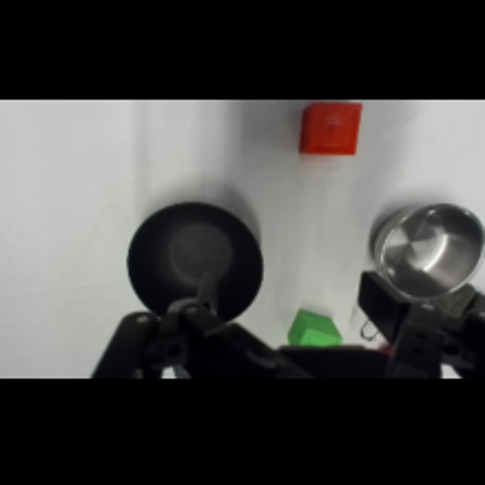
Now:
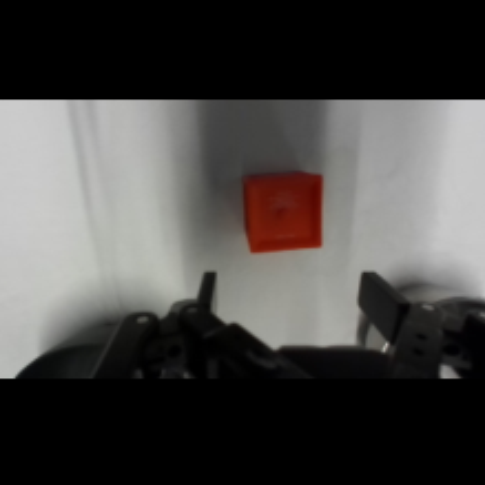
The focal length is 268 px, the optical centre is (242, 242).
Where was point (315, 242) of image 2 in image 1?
[352, 151]
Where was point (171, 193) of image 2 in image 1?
[252, 117]
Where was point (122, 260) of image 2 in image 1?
[211, 163]
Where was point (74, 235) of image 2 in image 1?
[181, 142]
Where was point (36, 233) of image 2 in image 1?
[157, 137]
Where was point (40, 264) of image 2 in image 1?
[155, 161]
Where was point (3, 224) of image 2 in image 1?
[136, 129]
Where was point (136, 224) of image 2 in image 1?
[225, 138]
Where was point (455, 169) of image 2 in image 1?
[454, 119]
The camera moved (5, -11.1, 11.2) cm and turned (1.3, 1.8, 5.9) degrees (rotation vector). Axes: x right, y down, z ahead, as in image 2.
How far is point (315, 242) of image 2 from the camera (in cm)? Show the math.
In image 1: (352, 151)
Lens distortion: small
With the camera's turn undone = (352, 151) rotated by (-1.3, -1.8, -5.9) degrees = (332, 149)
Parallax in y = 149 − 242 = -93 px
Pixels from centre = 149 − 242 = -93 px
Depth = (focal length × move down − pixels from centre × move ahead) / parallax = (268 × (-11.1) − (-93) × 11.2) / (-93) = (-2974.8 − (-1041.6)) / (-93) = -1933.2 / (-93) = 20.8 cm
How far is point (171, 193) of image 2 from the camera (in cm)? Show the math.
In image 1: (252, 117)
Lens distortion: small
With the camera's turn undone = (252, 117) rotated by (-1.3, -1.8, -5.9) degrees = (231, 124)
Parallax in y = 124 − 193 = -69 px
Pixels from centre = 124 − 242 = -118 px
Depth = (focal length × move down − pixels from centre × move ahead) / parallax = (268 × (-11.1) − (-118) × 11.2) / (-69) = (-2974.8 − (-1321.6)) / (-69) = -1653.2 / (-69) = 24.0 cm
